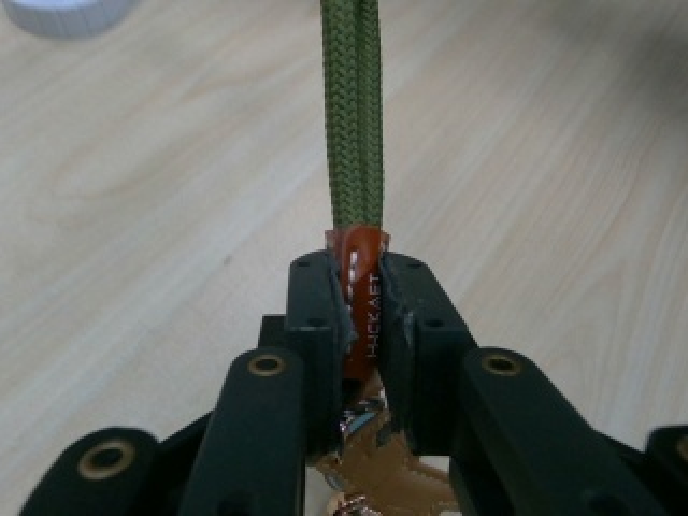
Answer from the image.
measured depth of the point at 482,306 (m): 0.185
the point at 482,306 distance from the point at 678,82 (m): 0.196
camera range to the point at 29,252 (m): 0.162
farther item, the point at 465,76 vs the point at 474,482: point at 465,76
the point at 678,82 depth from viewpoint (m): 0.270
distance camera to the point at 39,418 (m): 0.139
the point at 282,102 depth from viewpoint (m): 0.215
